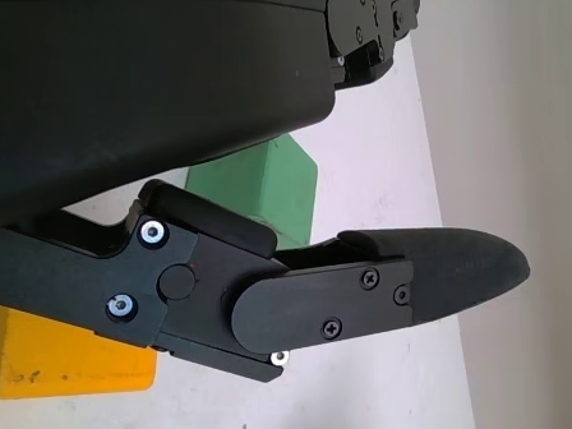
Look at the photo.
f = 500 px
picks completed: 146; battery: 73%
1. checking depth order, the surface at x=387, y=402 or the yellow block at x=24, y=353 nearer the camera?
yellow block at x=24, y=353
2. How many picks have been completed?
146 picks have been completed.
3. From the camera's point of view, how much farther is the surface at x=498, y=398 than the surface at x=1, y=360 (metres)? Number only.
0.508
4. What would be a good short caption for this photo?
Robot gripper above two coloured blocks
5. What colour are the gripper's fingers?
The gripper's fingers are black or very dark grey.
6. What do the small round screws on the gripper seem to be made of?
The screws seem to be made of metal.
